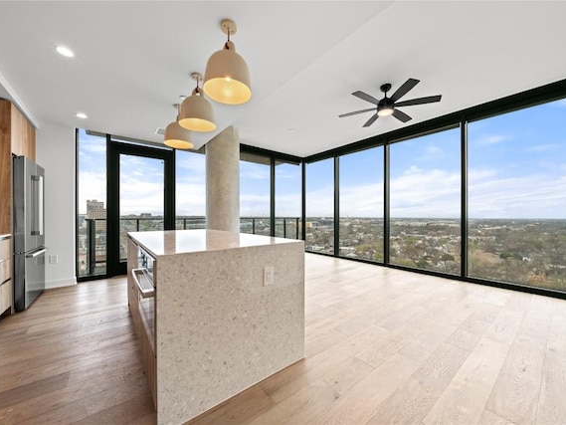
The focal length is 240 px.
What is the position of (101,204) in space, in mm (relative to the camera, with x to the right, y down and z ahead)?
(-3198, -136, 4033)

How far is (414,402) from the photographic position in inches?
55.8

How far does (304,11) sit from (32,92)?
309 cm

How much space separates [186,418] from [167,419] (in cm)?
10

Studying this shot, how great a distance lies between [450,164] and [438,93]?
138 cm

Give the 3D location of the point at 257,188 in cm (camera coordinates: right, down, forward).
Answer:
(-70, -62, 615)

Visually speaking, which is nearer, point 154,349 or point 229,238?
point 154,349

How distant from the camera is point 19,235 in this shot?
2.58 metres

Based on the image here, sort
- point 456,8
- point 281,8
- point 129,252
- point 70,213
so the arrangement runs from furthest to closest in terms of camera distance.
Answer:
1. point 70,213
2. point 129,252
3. point 456,8
4. point 281,8

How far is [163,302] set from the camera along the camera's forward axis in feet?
3.83

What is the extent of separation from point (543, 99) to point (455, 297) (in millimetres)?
2873

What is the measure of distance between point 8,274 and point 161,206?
235cm

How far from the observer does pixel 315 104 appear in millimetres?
3572

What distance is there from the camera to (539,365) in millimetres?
1777

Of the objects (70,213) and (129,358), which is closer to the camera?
(129,358)

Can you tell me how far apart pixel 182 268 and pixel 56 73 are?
2.55 meters

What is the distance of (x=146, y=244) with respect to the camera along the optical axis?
61.3 inches

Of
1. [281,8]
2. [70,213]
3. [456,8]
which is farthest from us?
[70,213]

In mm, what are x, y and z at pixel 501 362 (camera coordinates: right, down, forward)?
(1612, 1114, 1803)

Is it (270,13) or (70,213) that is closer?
(270,13)

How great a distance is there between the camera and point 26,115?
9.85ft

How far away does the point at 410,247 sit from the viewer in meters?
4.63

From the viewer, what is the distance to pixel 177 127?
245 centimetres
